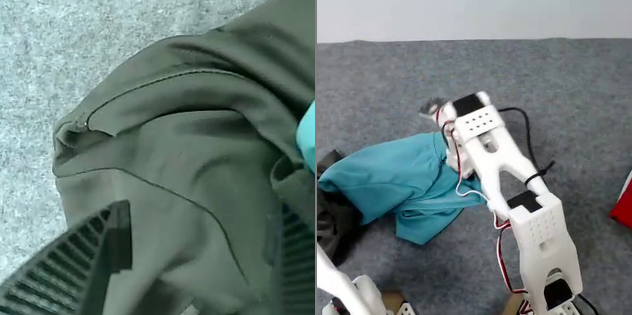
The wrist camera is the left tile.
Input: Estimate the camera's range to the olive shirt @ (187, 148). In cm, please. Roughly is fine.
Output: The olive shirt @ (187, 148) has a depth from the camera of 17 centimeters.
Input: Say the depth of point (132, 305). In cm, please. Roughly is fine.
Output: Measured from the camera, point (132, 305) is 17 centimeters away.
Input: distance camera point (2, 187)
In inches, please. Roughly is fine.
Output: Point (2, 187) is at a depth of 9 inches.
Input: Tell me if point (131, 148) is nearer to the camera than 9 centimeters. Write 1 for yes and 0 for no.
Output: 0
